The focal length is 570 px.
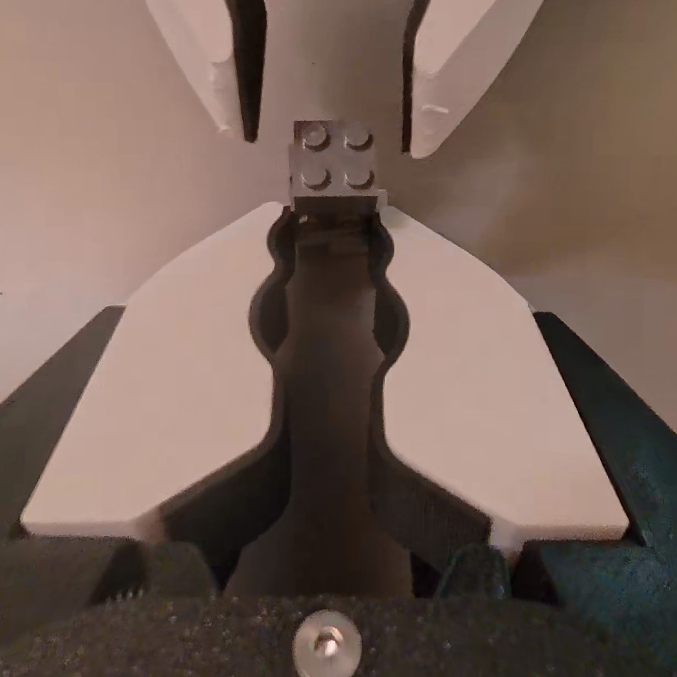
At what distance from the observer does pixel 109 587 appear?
0.208ft

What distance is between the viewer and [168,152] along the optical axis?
0.154m

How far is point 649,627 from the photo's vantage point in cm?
5.9

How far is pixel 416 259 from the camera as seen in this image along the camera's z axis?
10.5 centimetres

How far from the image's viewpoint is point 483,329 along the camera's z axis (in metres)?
0.091

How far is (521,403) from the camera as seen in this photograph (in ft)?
0.263

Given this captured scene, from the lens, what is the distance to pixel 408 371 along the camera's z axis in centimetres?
8.4

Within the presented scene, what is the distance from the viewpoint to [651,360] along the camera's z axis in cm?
14.8

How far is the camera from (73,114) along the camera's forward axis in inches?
6.09
